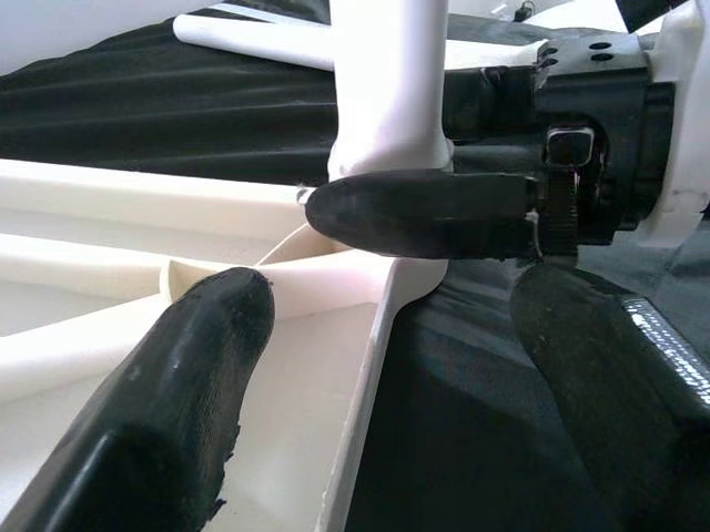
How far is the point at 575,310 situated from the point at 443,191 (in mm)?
53

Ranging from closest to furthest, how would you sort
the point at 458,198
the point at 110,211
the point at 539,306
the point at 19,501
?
1. the point at 19,501
2. the point at 539,306
3. the point at 458,198
4. the point at 110,211

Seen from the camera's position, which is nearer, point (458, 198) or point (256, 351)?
point (256, 351)

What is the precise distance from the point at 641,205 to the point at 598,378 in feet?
0.24

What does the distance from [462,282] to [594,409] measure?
0.15 m

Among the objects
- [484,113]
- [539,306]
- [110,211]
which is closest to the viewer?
[539,306]

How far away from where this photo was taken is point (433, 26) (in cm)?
13.0

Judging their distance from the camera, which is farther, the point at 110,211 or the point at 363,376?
the point at 110,211

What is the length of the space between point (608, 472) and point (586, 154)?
8.1 cm

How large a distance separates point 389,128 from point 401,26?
0.100ft

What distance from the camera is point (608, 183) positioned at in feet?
0.39

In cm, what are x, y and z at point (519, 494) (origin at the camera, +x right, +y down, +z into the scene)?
(5.5, 7.9, 15.2)

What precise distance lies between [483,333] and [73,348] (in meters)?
0.16

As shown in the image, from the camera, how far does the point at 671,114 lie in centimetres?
10.9

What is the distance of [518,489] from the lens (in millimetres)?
154

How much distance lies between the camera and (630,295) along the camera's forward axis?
0.07 meters

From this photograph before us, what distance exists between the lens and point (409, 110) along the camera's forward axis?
143mm

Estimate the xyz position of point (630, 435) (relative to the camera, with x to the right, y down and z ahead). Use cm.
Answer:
(3.8, 2.4, 6.2)

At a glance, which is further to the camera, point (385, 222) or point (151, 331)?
point (385, 222)

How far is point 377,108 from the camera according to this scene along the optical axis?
14.4 cm

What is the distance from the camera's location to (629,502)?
2.49 inches

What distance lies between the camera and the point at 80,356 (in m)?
0.15

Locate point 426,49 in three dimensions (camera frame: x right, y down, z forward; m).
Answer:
(0.020, -0.064, 0.133)
